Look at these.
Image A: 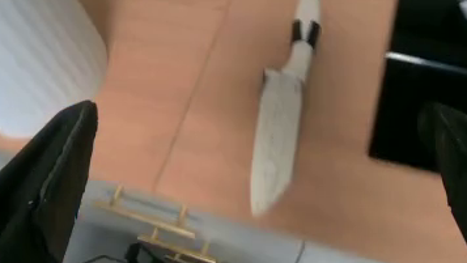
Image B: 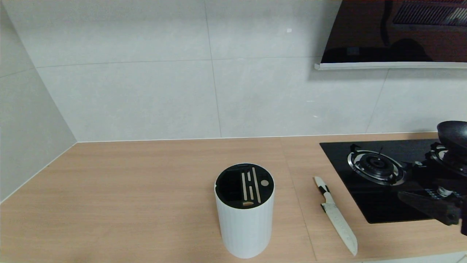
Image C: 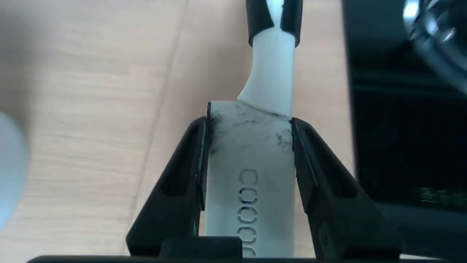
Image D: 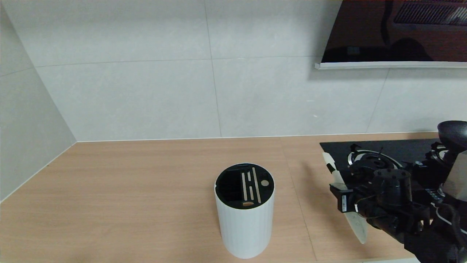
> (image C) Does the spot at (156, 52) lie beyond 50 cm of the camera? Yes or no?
no
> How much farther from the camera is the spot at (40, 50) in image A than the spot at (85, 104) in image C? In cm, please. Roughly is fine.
9 cm
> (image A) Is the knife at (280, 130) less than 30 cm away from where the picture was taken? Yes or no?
no
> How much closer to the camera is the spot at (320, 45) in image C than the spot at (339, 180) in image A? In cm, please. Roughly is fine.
12 cm
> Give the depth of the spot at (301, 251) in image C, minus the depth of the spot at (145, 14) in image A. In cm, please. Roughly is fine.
-32 cm
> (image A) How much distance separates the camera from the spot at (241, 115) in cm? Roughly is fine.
46 cm
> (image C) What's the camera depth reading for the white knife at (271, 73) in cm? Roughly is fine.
13 cm
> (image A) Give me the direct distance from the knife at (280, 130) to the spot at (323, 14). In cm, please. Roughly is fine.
17 cm
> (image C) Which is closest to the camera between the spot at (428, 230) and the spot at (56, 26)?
the spot at (428, 230)
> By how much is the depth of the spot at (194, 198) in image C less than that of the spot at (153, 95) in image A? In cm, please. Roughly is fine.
40 cm
